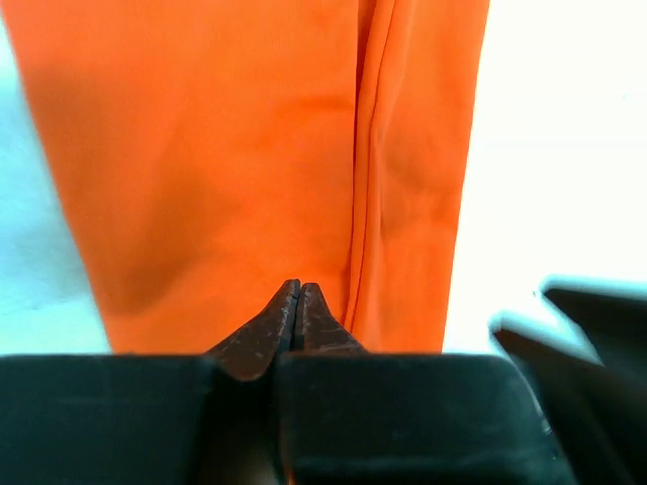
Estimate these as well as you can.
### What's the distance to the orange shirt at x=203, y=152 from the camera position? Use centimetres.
17.5 centimetres

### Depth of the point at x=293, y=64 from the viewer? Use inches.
6.9 inches

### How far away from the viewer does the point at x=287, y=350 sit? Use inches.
3.4 inches

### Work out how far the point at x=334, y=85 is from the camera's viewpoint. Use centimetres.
18.6 centimetres

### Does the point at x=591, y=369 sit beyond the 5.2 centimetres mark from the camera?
yes

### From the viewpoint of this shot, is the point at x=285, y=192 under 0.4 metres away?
yes

